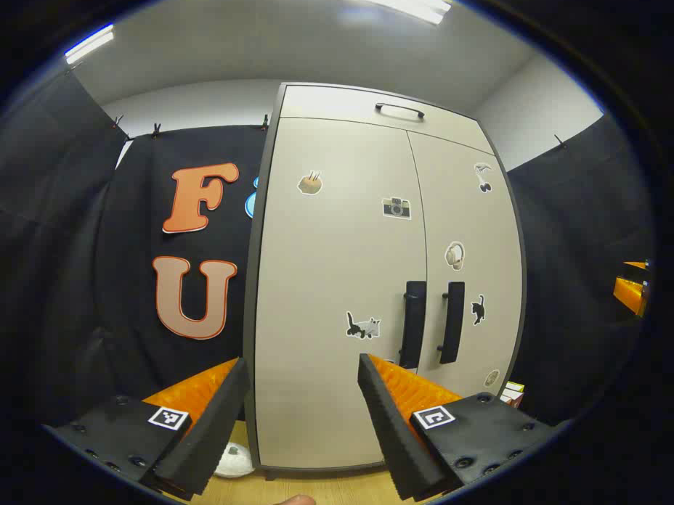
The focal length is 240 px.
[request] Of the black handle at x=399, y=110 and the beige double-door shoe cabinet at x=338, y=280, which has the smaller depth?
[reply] the beige double-door shoe cabinet
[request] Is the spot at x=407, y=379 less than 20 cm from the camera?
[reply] yes
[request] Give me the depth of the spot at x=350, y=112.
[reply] approximately 40.7 cm
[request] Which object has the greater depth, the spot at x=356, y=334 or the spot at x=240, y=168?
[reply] the spot at x=240, y=168
